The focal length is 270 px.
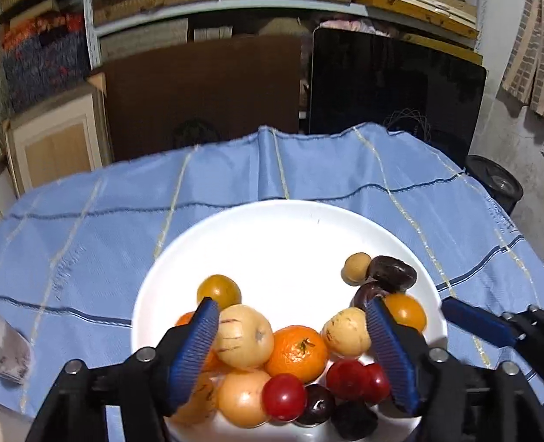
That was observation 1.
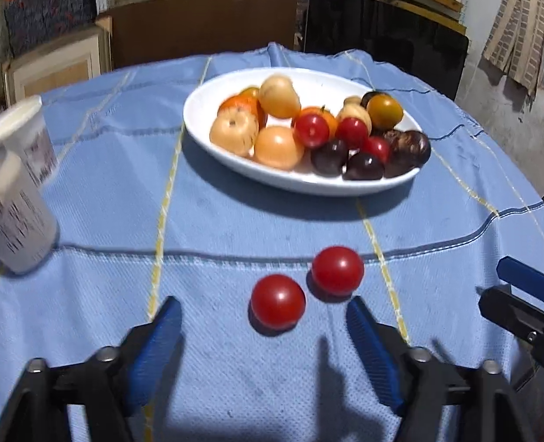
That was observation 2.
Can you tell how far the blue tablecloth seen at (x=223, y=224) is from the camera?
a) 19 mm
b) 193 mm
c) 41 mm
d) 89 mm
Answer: b
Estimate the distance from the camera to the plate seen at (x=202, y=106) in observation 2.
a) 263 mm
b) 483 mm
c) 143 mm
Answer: a
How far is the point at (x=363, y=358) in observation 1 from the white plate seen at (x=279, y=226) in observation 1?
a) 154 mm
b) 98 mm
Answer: a
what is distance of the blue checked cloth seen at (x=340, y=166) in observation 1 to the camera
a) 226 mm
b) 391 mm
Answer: b
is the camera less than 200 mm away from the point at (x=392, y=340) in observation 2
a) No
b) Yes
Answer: b
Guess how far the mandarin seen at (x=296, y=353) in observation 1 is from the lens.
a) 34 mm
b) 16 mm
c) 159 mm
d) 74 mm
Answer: c
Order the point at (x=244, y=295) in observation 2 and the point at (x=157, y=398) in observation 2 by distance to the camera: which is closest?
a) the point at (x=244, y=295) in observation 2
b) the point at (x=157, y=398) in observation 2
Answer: b
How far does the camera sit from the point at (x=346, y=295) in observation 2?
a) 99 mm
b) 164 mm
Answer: b
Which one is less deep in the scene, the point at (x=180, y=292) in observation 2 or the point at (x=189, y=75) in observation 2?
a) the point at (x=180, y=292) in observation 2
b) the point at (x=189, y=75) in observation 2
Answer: a
